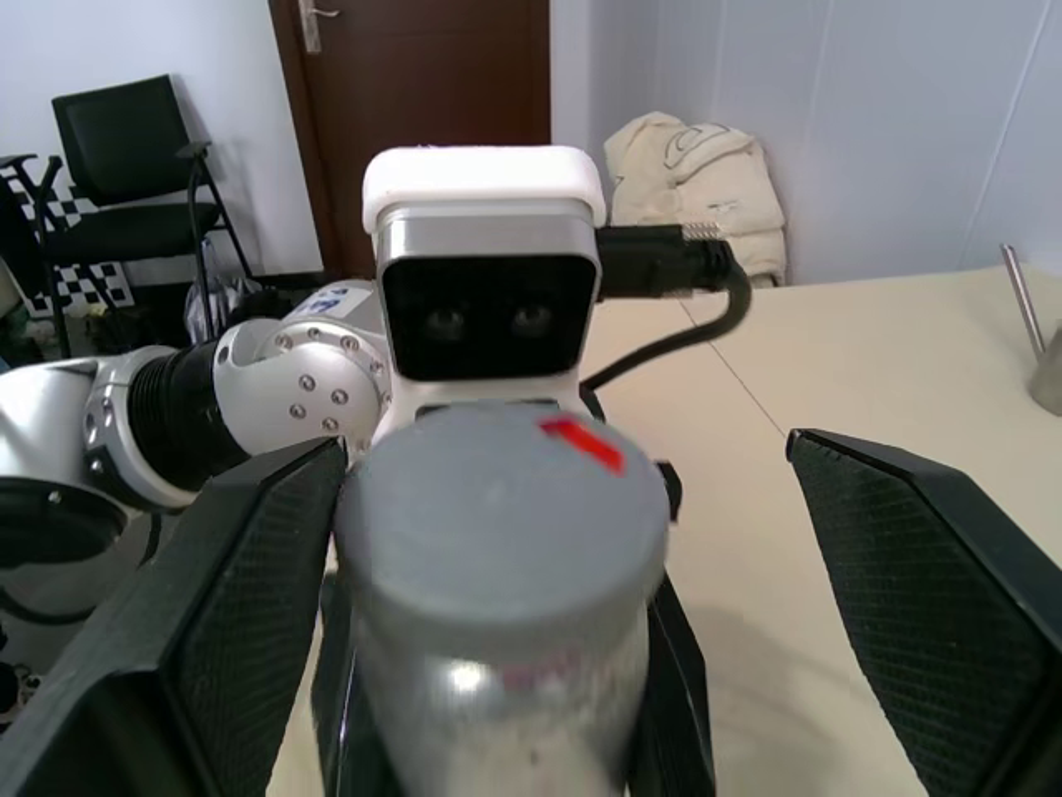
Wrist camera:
<question>What does the ribbed grey lid measure across?</question>
<answer>Something like 43 mm.</answer>
<question>Tell me the distance from the viewpoint to the red label.</question>
<answer>Maybe 97 mm.</answer>
<question>How far is it from the ribbed grey lid at (503, 527) over to the red label at (576, 435)?</question>
<answer>About 23 mm apart.</answer>
